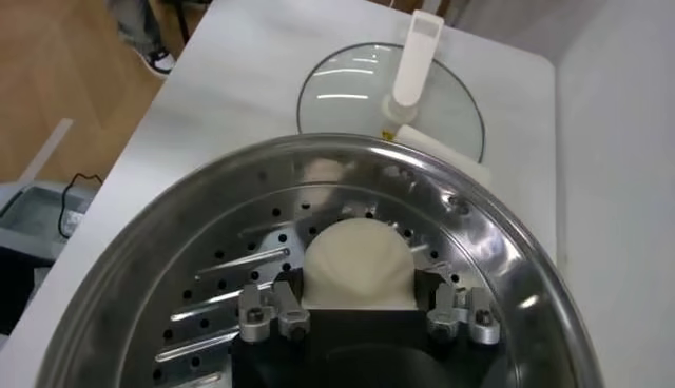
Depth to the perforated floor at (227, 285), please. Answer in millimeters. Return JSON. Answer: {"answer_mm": 259}
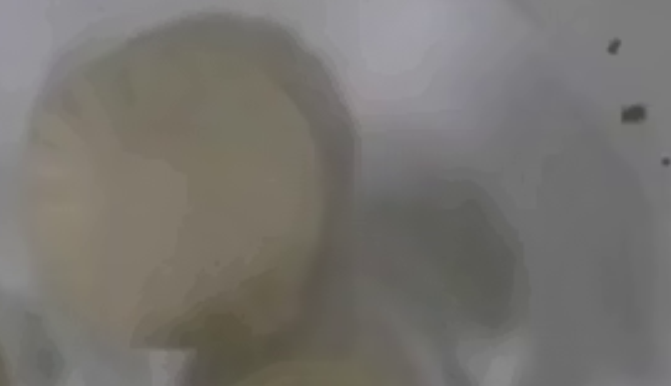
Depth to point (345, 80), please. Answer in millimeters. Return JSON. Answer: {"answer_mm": 240}
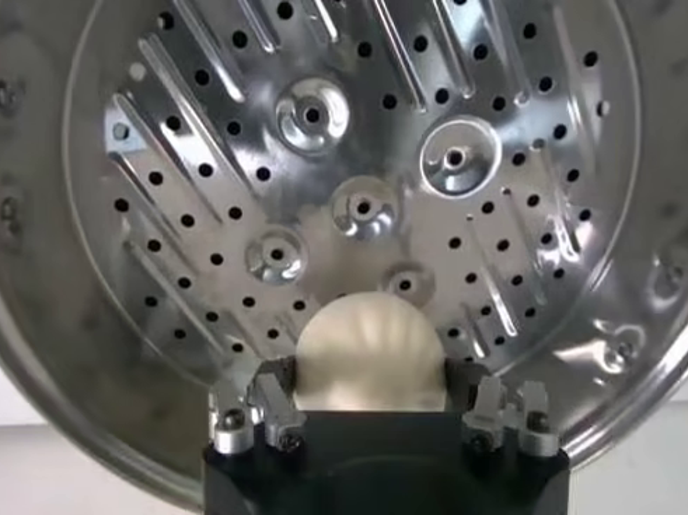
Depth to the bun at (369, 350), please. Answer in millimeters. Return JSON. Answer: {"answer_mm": 216}
